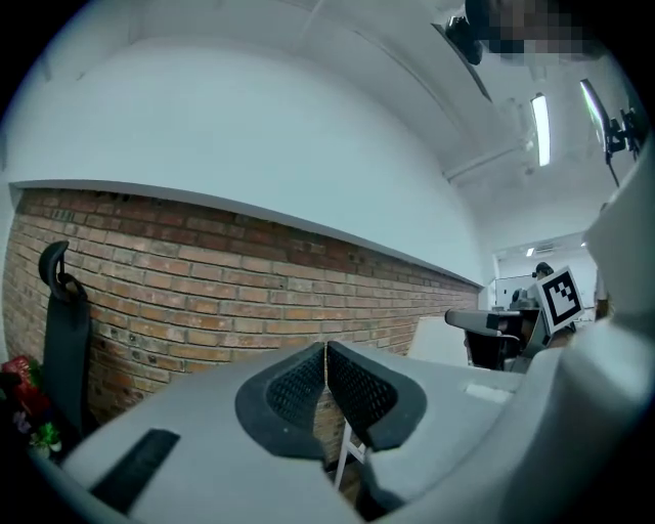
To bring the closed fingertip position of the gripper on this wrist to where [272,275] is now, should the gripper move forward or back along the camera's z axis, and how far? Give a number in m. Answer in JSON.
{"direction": "forward", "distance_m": 0.494}

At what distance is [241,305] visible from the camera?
1.734 feet

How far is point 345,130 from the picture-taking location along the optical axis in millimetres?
752

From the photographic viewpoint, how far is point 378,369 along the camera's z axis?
6.6 cm

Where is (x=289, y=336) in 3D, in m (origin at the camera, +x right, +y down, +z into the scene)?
(-0.157, 0.297, 0.598)

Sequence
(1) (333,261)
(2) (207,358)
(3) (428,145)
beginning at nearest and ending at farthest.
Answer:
(2) (207,358)
(1) (333,261)
(3) (428,145)

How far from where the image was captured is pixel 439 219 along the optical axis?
3.956ft

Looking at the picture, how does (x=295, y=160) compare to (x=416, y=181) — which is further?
(x=416, y=181)

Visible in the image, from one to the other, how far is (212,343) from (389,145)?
1.591m

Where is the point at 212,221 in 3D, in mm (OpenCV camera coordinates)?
(-445, -166, 512)

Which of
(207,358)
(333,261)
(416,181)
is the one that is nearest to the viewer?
(207,358)

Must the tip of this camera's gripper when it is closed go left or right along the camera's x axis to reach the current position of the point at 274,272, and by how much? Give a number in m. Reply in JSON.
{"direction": "left", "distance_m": 0.220}

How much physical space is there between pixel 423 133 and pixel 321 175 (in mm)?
1950

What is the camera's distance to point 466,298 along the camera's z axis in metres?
1.776

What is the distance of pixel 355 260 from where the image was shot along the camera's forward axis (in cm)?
82.2

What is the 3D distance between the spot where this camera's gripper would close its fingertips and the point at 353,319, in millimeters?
705

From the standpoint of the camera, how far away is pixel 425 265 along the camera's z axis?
41.42 inches

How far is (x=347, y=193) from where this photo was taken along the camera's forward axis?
26.37 inches

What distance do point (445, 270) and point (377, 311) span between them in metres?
0.843

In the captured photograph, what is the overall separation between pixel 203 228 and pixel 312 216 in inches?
16.75

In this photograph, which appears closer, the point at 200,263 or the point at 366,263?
the point at 200,263

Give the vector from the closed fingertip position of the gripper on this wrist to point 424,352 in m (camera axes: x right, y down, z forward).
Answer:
(0.285, 0.214, 0.278)

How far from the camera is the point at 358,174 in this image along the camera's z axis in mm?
733

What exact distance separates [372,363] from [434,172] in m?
2.117

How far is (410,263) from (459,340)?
2.634ft

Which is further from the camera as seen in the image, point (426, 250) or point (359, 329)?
point (426, 250)

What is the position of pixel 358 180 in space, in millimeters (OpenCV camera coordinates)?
(159, -425, 723)
